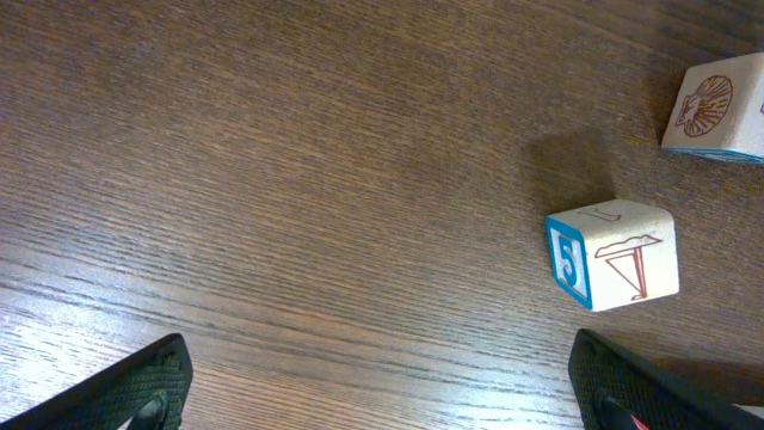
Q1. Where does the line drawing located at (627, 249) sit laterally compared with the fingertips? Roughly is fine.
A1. Right: 0.08m.

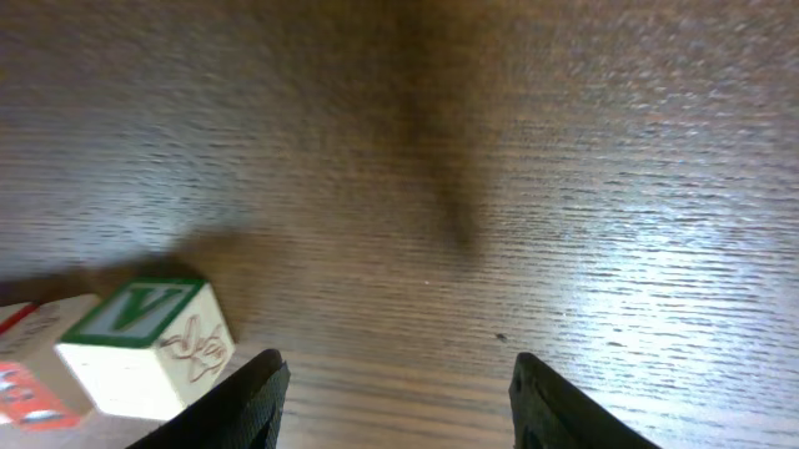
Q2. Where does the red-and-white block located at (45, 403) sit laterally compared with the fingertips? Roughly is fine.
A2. Left: 0.11m.

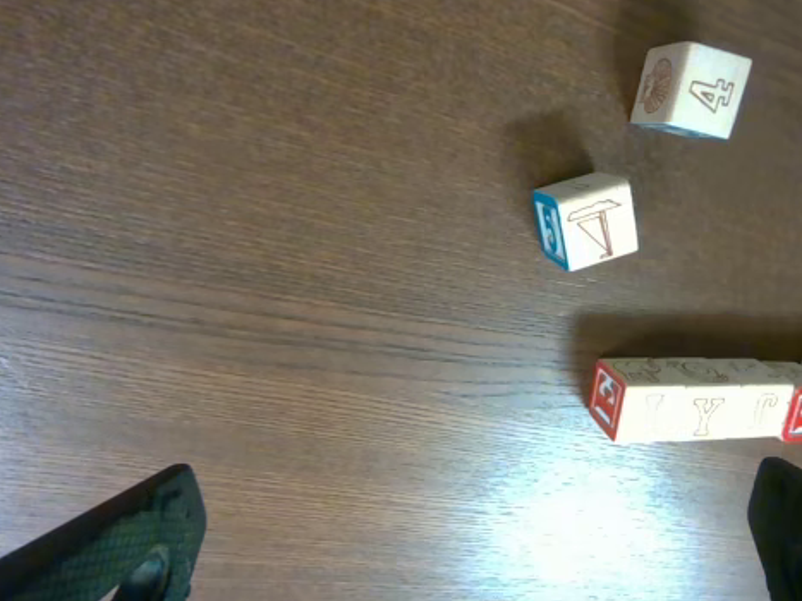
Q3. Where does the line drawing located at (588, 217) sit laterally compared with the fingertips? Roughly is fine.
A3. Right: 0.04m.

